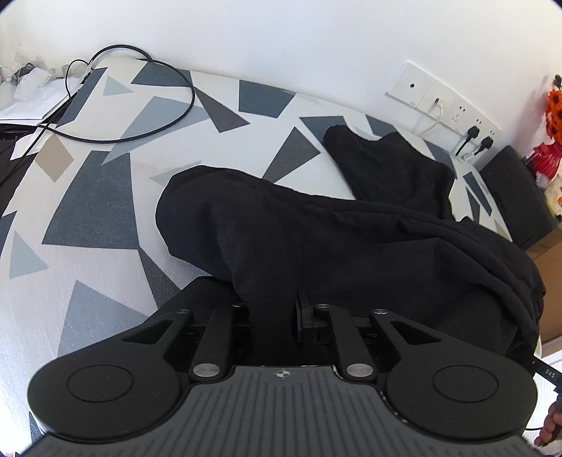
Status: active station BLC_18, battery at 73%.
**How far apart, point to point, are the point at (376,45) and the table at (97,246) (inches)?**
20.8

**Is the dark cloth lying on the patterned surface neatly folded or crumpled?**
Crumpled

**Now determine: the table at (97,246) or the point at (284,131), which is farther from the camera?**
point at (284,131)

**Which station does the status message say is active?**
The active station is BLC_18.

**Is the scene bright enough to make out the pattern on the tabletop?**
Yes, the scene is well lit and the tabletop pattern shows clearly.

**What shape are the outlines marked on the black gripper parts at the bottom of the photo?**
Ovals

